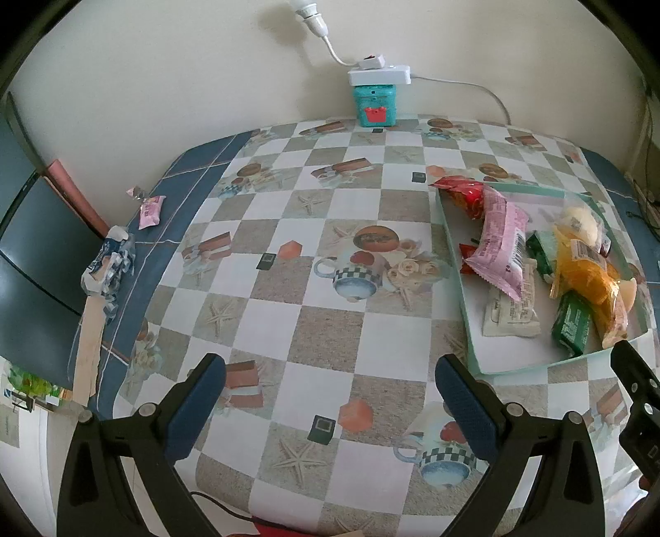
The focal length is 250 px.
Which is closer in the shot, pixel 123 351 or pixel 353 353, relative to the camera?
pixel 353 353

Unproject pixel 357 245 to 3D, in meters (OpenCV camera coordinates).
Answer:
(0.032, -0.044, 0.287)

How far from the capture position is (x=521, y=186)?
25.0cm

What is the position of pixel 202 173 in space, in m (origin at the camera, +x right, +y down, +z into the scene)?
(-0.286, -0.250, 0.480)

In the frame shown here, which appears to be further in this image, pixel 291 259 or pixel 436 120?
pixel 436 120

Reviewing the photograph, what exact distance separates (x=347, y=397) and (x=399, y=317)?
0.089 m

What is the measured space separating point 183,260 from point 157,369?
167mm

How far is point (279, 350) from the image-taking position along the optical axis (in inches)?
9.52

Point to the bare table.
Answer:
[289,269]

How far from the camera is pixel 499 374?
0.167 meters

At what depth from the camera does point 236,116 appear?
507mm

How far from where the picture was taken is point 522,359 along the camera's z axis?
0.181 m

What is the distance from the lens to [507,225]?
0.603 feet

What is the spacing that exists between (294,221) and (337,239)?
0.070m

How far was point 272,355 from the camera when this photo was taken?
0.240m

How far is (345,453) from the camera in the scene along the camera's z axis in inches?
7.07

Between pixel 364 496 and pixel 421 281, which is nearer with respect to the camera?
pixel 364 496

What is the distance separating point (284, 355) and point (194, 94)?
2.178ft
